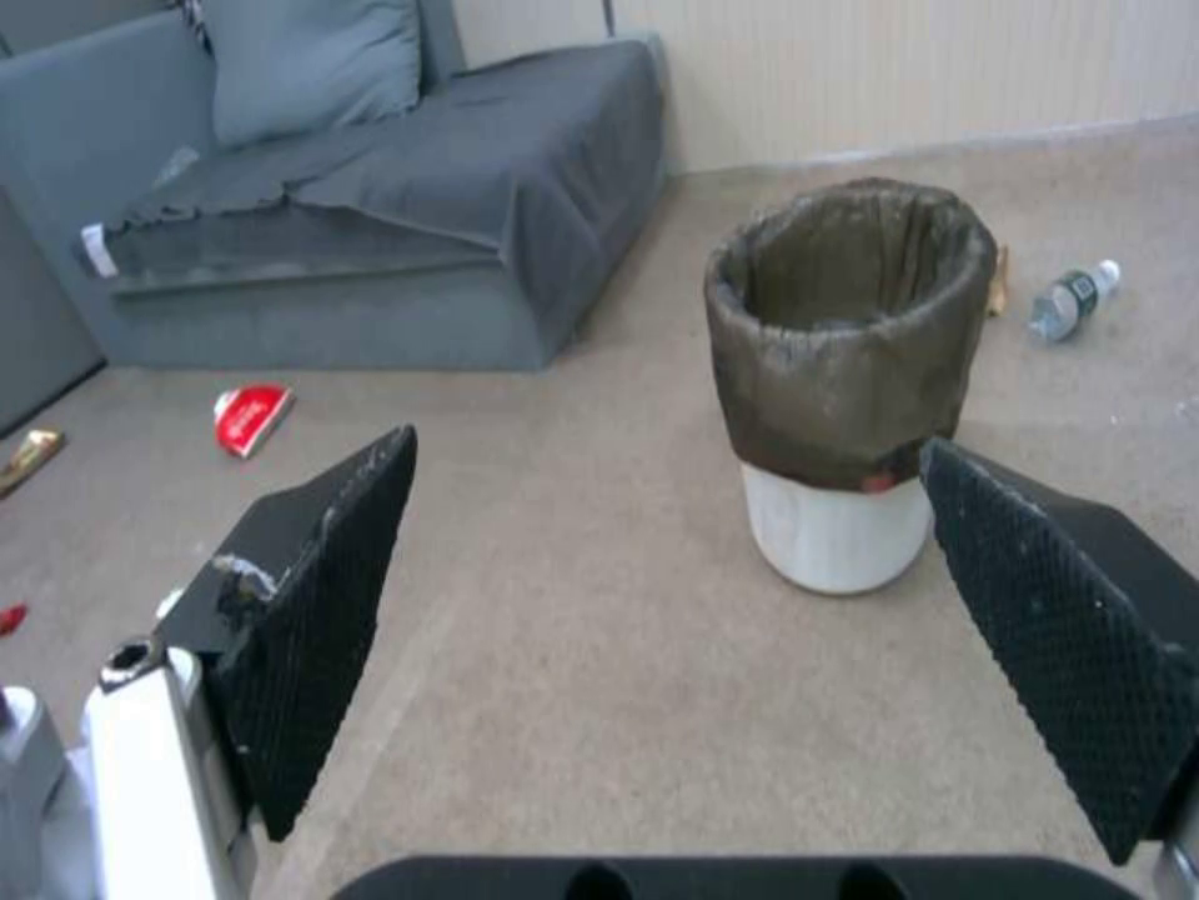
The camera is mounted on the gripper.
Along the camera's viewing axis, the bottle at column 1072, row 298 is 0.824m out.
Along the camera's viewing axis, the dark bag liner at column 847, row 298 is 0.721m out.
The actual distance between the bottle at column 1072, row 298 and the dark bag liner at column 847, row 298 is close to 0.358m.
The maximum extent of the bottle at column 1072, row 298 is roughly 0.151m.
